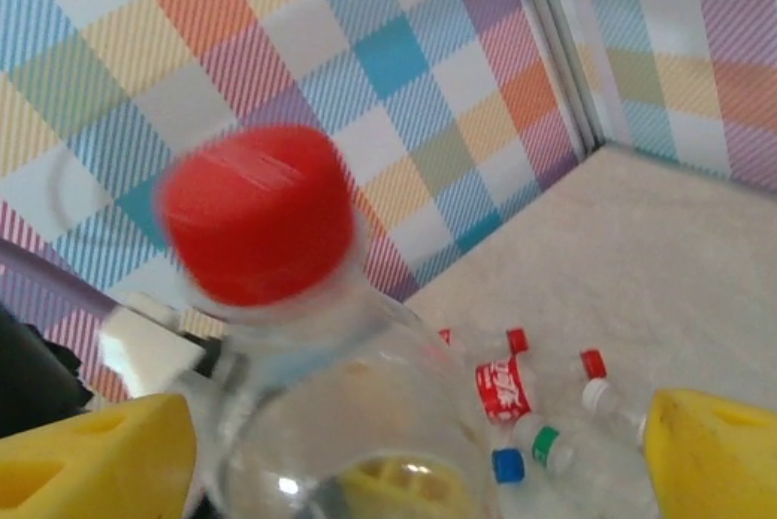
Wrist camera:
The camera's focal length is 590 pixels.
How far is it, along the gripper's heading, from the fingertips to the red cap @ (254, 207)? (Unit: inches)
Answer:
0.4 inches
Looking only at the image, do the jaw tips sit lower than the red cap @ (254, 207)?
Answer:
yes
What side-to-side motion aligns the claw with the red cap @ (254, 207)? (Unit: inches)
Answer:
left by 0.9 inches
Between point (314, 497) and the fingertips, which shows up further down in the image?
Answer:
point (314, 497)
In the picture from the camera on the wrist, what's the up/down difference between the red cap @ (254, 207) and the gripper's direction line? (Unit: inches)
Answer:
up by 1.3 inches
